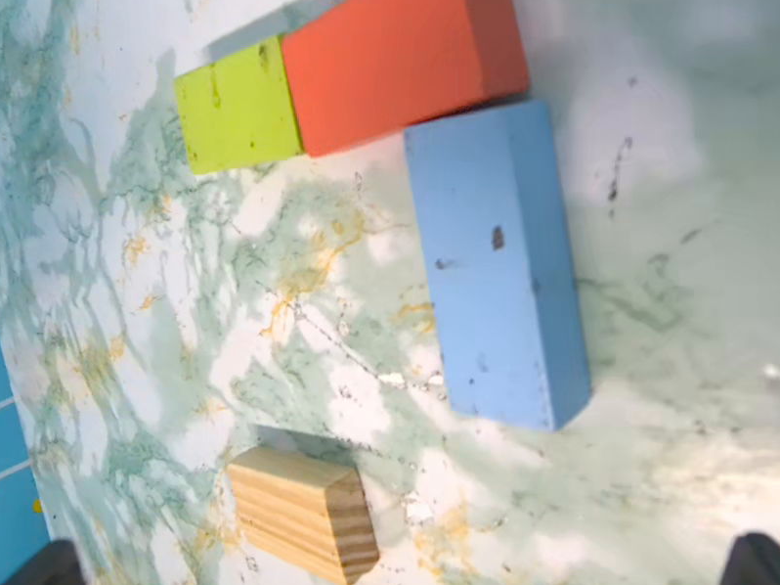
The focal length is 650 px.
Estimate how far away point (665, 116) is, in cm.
11.4
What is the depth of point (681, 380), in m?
0.12
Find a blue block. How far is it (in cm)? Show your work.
Location: (498, 260)
Opposite edges: (473, 112), (526, 428)
Size in pixels = √((526 - 473)² + (428 - 112)²) = 320 px
Actual size ≈ 5.8 cm
Depth = focal length × actual size / size in pixels = 650 × 5.8 / 320 = 11.8 cm
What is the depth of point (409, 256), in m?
0.17
